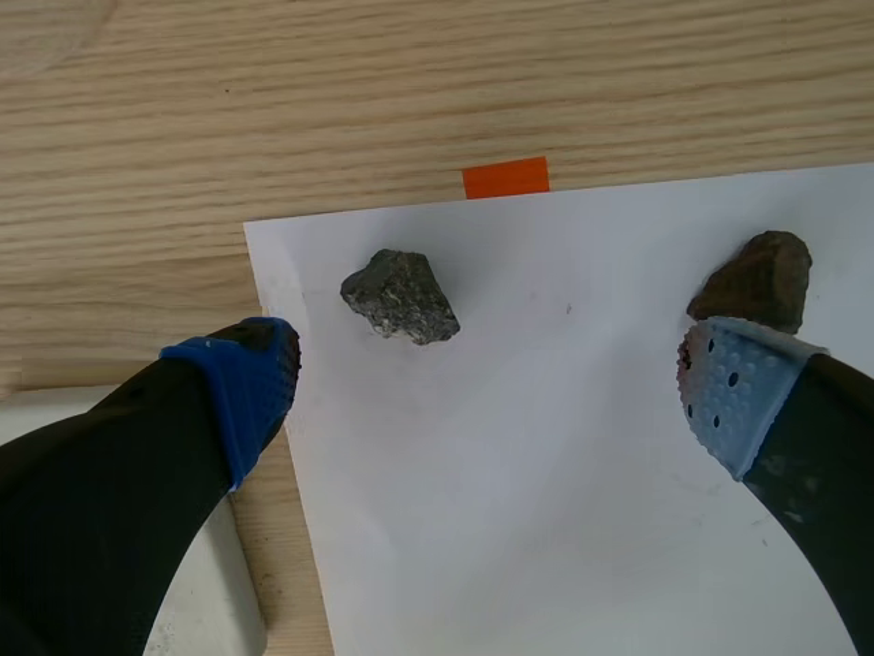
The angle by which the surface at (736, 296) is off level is 67°.
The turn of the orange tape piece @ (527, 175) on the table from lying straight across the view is 8°.
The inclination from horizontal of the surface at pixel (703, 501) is 1°.
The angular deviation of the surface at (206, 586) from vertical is 84°.
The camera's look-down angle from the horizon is 71°.
